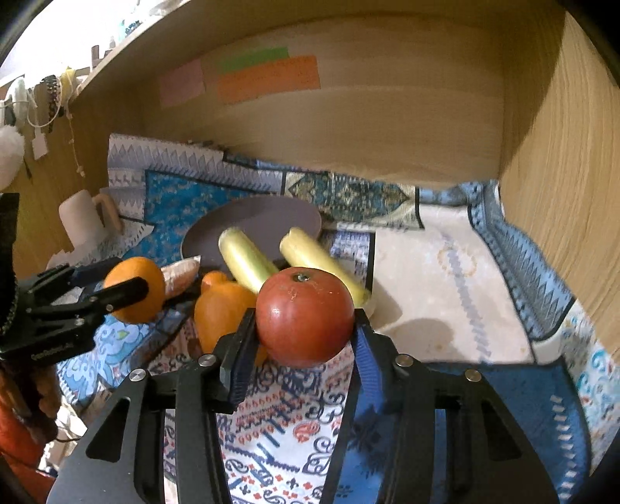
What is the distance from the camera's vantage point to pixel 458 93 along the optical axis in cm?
24.7

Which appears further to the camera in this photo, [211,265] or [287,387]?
[211,265]

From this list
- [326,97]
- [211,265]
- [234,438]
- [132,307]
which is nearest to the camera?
[234,438]

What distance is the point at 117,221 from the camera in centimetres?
38.0

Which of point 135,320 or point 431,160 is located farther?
point 431,160

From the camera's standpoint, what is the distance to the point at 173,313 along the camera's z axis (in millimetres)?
223

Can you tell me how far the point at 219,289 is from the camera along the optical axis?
0.517 feet

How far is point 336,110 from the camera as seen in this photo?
33.9 centimetres

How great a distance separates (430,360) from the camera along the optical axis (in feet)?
0.475

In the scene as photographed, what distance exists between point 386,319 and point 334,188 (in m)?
0.276

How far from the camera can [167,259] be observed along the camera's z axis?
315 millimetres

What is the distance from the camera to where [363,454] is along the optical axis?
0.098m

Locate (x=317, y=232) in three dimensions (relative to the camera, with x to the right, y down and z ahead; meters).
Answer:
(0.017, -0.029, 0.290)

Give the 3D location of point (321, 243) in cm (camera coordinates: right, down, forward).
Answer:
(2.3, -1.7, 30.2)

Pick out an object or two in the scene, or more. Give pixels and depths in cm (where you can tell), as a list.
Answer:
- wooden back wall (349, 128): 35.2 cm
- white mug (83, 221)
- red tomato (306, 316): 9.0 cm
- wooden side wall (562, 194)

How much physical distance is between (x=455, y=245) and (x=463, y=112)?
21.9cm

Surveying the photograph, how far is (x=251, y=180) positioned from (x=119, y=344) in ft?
1.148

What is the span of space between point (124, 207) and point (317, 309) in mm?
482
